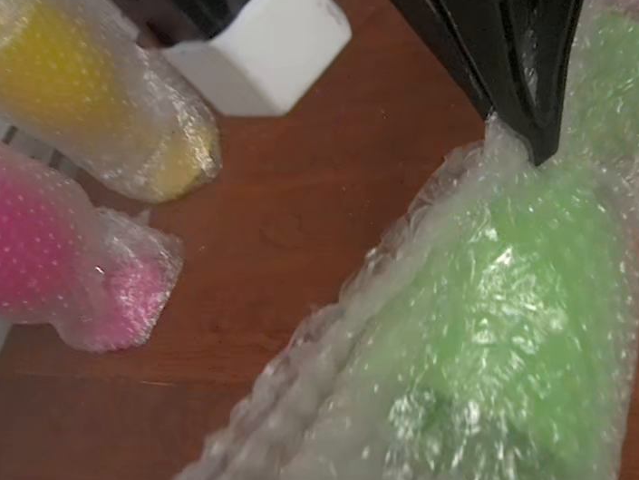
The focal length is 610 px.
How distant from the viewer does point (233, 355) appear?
46.4 cm

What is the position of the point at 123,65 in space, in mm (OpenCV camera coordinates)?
(-139, -126, 519)

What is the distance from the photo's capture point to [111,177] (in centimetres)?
56.2

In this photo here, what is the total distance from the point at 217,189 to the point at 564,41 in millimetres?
394

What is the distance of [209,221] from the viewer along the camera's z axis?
54.2cm

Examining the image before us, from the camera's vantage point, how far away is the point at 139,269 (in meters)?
0.528

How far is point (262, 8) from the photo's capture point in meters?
0.134

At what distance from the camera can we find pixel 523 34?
0.599ft

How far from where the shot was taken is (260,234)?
494mm

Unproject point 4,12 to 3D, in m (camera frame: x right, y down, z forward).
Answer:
(-0.202, -0.147, 0.484)

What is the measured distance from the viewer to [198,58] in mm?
140

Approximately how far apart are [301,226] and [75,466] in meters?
0.236

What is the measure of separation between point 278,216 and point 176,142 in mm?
120

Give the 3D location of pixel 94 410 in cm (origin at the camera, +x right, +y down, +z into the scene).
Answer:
(-15.9, 11.9, 54.0)

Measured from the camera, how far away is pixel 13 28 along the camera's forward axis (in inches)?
18.50

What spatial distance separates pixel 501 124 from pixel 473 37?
0.098 ft
